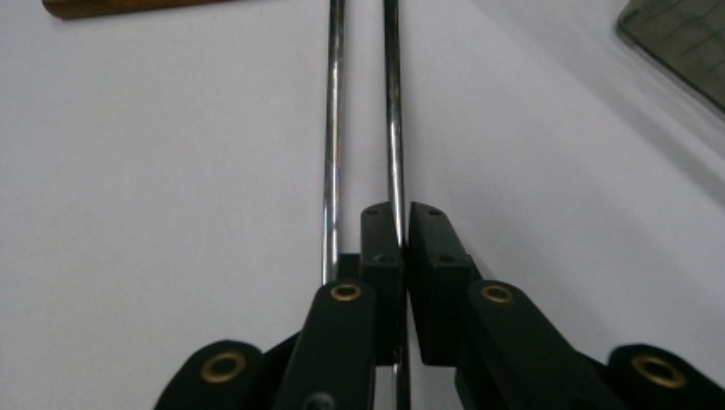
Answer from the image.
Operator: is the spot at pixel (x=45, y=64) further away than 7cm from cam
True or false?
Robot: True.
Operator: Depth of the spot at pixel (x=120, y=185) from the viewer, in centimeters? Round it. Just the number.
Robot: 13
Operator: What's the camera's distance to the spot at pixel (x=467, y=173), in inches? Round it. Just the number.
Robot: 5
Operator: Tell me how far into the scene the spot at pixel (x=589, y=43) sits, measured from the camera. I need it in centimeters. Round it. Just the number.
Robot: 15
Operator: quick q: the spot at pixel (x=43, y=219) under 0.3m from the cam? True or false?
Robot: True.
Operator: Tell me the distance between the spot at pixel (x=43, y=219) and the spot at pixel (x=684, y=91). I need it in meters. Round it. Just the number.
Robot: 0.24
